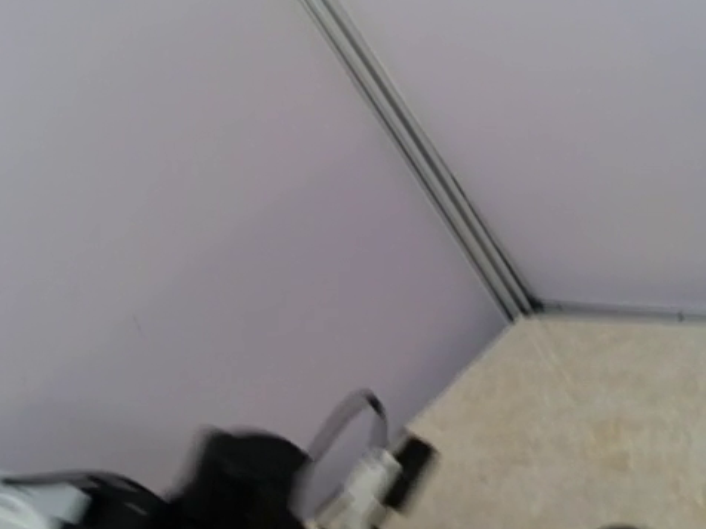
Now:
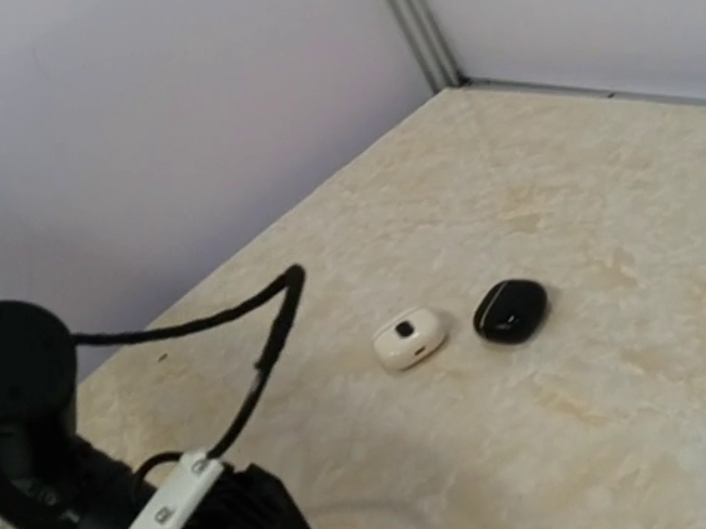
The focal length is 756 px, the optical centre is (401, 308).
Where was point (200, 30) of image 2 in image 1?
[289, 287]
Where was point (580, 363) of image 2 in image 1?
out of view
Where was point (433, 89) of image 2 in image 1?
[508, 316]
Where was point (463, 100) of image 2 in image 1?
[540, 330]
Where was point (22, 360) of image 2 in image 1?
moved
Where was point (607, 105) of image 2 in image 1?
[678, 331]
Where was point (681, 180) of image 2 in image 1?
out of view
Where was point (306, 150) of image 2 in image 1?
[394, 388]
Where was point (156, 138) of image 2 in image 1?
[254, 391]
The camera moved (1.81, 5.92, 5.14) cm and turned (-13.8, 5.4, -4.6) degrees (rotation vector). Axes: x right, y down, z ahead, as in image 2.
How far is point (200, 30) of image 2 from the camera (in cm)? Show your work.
Same point in image 1: (289, 287)
Lens distortion: too large to triangulate
Estimated depth ≈ 80.0 cm
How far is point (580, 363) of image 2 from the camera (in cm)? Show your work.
Same point in image 1: out of view, so can't triangulate
Estimated depth ≈ 46.9 cm
